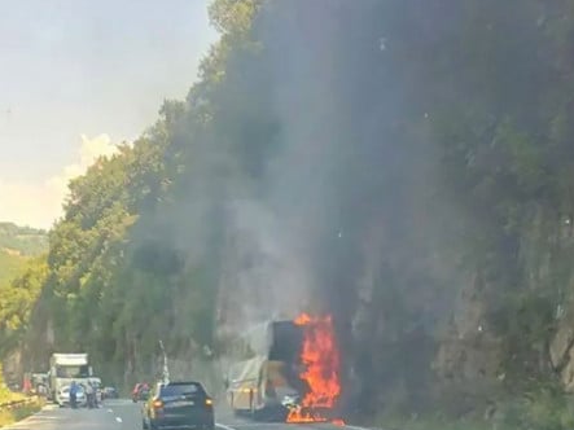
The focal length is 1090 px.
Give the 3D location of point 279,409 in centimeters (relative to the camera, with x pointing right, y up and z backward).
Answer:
(-20, -512, -2869)

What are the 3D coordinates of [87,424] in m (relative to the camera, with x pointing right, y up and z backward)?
(-4.39, -4.60, -24.20)

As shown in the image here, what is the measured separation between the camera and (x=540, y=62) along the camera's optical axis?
21841 millimetres

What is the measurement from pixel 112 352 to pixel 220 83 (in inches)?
346

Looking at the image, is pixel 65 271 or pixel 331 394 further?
pixel 331 394

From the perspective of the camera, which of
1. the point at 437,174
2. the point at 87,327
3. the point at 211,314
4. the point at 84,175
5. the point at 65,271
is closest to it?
the point at 84,175

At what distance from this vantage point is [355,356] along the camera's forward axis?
2715 cm

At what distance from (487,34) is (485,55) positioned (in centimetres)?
55

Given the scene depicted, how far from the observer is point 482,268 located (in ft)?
73.8

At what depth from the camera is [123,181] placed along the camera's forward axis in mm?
15203

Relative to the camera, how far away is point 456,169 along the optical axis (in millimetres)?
23216

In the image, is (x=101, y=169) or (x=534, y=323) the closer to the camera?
(x=101, y=169)

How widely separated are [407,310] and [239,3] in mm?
10565

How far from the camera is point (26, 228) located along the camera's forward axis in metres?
12.8

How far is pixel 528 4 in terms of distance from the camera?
22.7 m

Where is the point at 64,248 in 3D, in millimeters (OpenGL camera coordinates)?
(-3062, -454, -15134)

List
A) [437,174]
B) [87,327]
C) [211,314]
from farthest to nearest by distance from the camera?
1. [211,314]
2. [437,174]
3. [87,327]

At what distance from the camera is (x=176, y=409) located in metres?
20.7

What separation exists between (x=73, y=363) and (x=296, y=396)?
23.0ft

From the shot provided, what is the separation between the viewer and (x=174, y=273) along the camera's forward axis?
26679mm

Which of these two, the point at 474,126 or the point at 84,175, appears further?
the point at 474,126

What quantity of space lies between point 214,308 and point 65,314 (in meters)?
19.1

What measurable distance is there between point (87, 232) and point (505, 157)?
380 inches
